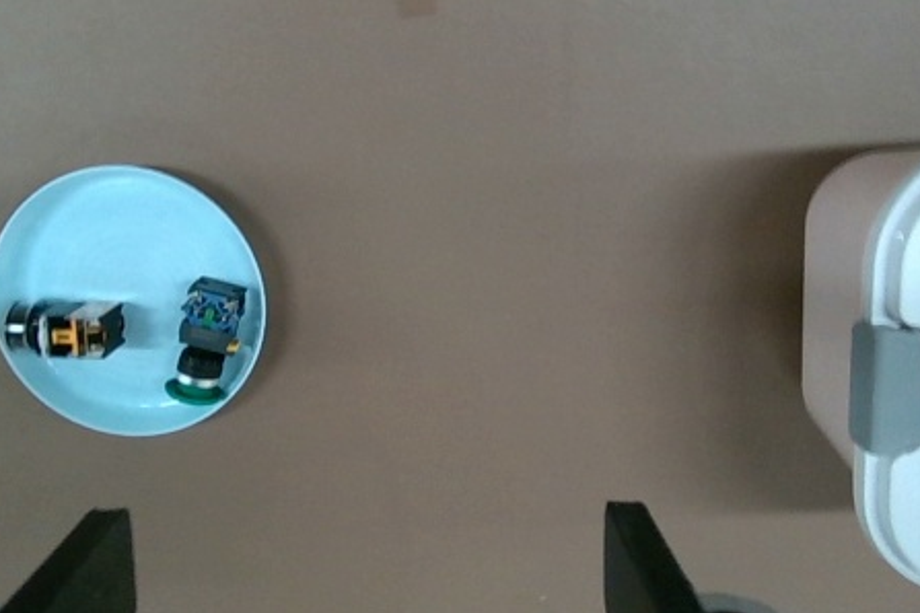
- in-plane offset from the tool axis to the blue plate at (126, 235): 19.0 centimetres left, 1.9 centimetres up.
- the blue plate distance along gripper axis: 37.2 centimetres.
